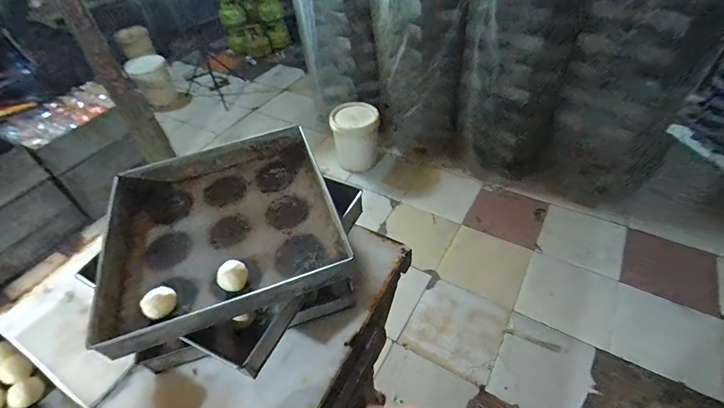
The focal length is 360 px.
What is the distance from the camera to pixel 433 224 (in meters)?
2.064

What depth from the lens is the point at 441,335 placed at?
1614 mm

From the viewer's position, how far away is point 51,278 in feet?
2.776

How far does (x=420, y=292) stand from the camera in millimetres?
1742

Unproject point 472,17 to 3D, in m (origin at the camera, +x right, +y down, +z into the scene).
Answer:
(0.517, -0.869, 1.698)

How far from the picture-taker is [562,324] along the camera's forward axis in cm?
179.2

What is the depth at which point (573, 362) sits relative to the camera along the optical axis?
1.509m

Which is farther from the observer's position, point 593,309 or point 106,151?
point 106,151

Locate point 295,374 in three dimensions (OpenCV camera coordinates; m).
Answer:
(-0.124, 0.320, 0.683)

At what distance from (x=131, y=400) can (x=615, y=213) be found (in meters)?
2.187

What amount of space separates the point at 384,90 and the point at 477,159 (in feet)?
2.412

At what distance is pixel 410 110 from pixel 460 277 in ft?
3.488

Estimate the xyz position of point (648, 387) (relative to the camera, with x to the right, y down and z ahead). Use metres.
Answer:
(1.117, 0.713, 1.417)

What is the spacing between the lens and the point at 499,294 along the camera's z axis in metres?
1.964

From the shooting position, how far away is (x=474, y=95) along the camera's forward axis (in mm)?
2048

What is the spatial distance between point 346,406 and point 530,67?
1.771 meters

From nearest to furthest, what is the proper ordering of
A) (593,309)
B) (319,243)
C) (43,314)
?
(319,243) → (43,314) → (593,309)

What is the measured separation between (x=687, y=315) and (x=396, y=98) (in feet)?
6.068

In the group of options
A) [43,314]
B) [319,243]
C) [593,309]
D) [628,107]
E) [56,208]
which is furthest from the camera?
[56,208]

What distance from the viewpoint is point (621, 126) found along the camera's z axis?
160.9cm

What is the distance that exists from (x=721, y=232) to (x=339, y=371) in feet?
6.758

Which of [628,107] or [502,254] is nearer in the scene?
[628,107]

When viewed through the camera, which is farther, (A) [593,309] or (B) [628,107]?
(A) [593,309]
